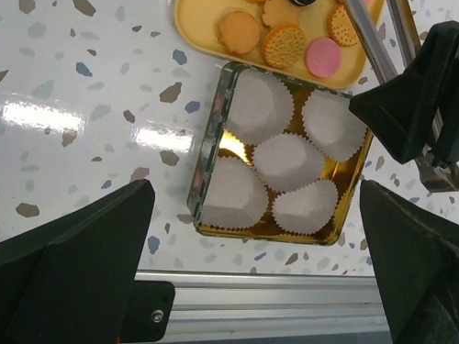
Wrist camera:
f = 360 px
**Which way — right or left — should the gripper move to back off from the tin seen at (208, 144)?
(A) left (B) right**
B

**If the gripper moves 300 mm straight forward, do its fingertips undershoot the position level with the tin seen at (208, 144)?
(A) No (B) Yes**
A

